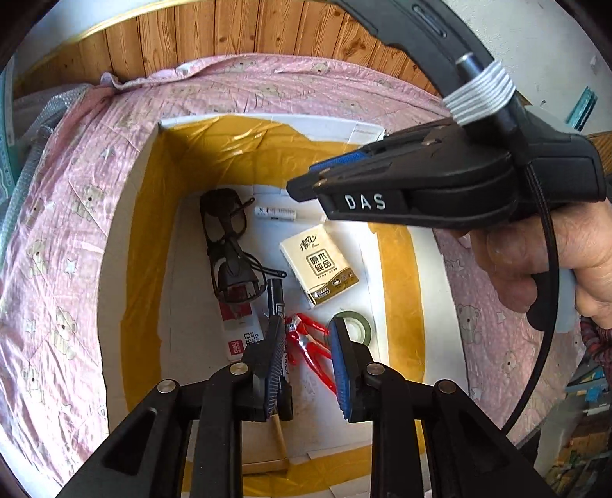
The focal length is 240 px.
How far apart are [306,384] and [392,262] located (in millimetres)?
144

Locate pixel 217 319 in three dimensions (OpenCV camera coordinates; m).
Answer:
(-0.088, 0.069, 0.219)

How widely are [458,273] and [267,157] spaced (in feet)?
0.98

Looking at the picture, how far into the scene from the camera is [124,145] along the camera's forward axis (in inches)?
11.02

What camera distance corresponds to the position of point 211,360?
200 millimetres

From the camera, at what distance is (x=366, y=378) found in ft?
0.24

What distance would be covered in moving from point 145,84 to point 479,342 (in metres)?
0.82

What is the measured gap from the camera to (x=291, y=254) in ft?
0.78

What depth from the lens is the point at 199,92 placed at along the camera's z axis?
14.47 inches

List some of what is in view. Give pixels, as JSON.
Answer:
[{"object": "pink quilt", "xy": [63, 214]}]

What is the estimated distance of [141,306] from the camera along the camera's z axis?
0.511 feet

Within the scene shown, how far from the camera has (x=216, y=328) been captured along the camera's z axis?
0.705 feet

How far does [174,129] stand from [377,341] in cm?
29.4

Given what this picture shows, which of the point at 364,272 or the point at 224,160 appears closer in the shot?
the point at 224,160

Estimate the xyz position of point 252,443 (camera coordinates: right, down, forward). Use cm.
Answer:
(-4.2, 14.8, 13.7)

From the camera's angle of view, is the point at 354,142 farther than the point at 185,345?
Yes

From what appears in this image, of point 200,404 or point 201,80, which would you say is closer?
point 200,404

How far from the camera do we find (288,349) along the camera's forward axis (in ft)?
0.70
